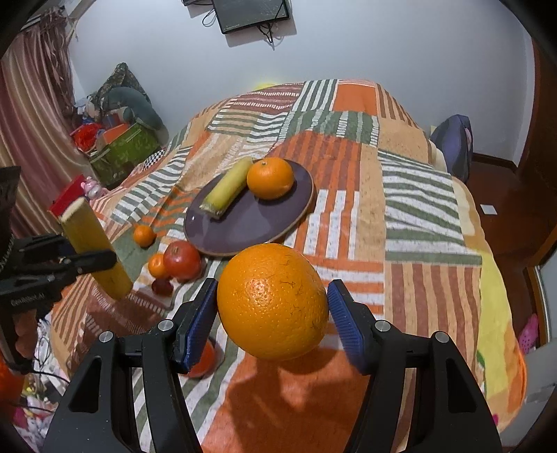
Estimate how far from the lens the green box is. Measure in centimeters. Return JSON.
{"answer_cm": 115.9}
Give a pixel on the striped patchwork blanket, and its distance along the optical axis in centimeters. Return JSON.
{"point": [400, 216], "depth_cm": 22.2}
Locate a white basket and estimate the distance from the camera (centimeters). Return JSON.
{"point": null, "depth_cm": null}
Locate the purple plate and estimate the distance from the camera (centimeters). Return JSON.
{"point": [244, 223], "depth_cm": 28.3}
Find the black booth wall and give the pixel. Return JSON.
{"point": null}
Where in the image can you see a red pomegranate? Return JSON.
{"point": [182, 260]}
